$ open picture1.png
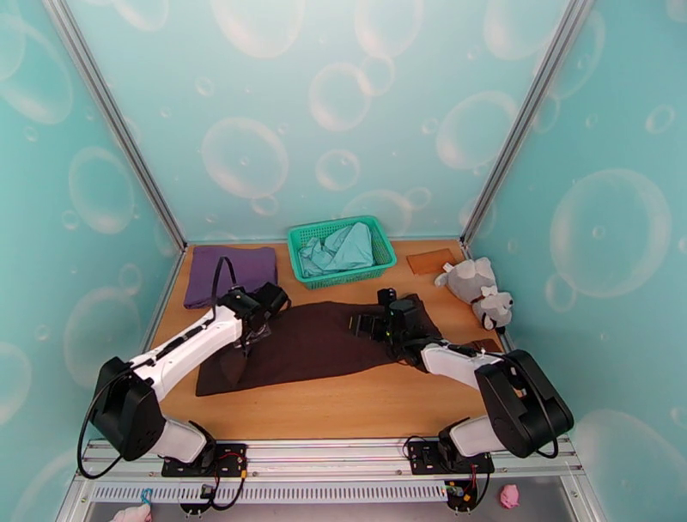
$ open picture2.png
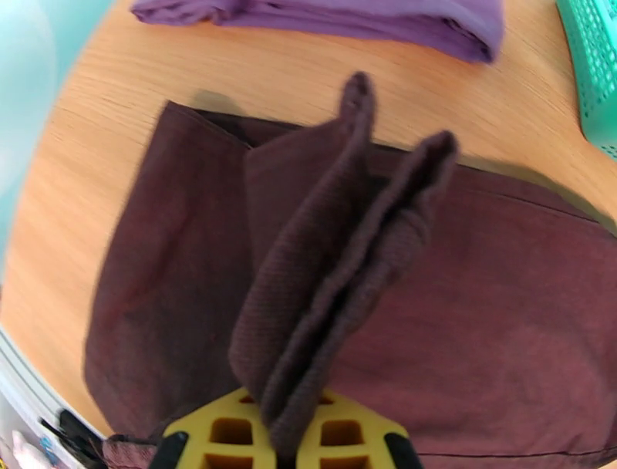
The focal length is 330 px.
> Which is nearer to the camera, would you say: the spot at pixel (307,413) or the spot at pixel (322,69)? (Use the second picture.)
The spot at pixel (307,413)
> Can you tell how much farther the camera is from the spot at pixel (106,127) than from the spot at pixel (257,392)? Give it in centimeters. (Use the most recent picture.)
16.9 centimeters
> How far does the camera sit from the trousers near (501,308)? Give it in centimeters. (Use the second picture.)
18.5 centimeters
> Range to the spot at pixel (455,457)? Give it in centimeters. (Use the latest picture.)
18.9 centimeters
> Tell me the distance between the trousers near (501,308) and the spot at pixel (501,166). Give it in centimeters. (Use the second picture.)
10.1 centimeters
